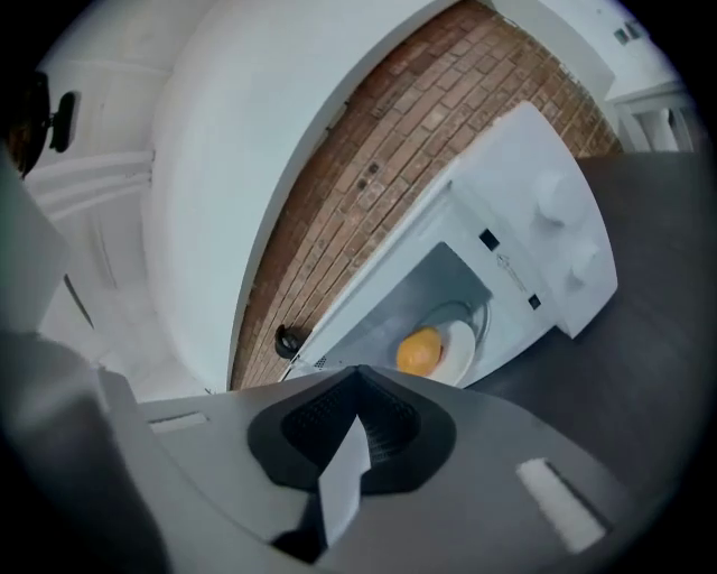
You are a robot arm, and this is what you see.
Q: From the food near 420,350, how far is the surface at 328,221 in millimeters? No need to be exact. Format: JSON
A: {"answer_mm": 594}
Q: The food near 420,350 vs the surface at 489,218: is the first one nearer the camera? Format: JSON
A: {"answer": false}
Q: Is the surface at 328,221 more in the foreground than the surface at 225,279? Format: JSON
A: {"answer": true}
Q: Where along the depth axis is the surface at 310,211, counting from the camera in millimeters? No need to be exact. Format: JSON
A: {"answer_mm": 665}
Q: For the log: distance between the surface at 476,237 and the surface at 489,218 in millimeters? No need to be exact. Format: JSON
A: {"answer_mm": 23}
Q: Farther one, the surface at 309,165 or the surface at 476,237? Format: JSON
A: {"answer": "surface at 309,165"}
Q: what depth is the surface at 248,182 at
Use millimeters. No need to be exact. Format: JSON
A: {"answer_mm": 527}
